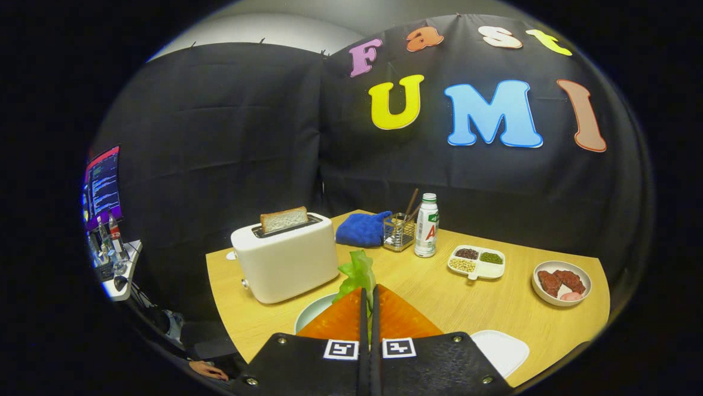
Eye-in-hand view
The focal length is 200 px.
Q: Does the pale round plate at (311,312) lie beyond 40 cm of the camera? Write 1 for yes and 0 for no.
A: 0
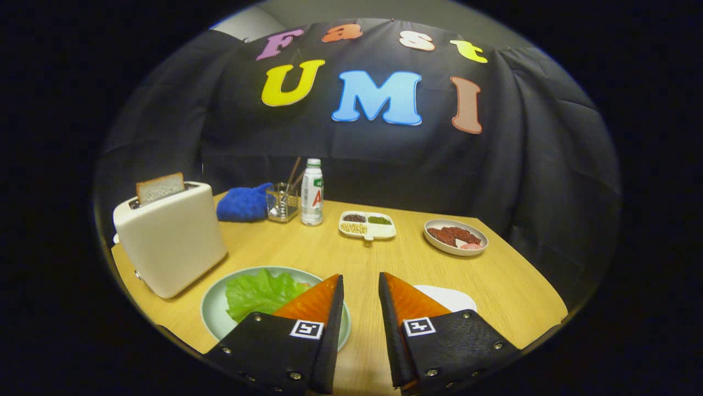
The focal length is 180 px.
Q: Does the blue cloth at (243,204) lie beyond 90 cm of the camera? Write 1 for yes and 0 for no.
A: 0
